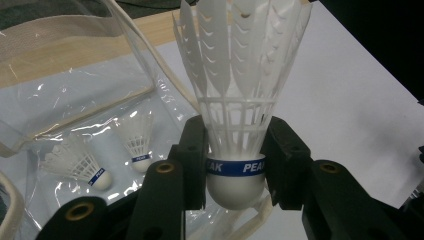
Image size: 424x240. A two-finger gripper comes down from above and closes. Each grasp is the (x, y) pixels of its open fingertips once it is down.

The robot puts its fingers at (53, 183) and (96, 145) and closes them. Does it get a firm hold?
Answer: Yes

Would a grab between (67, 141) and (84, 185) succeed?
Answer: No

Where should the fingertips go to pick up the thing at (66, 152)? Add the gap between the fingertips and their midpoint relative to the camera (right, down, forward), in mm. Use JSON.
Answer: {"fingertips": [[53, 185], [99, 149]], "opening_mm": 70, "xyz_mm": [-186, 64, 297]}

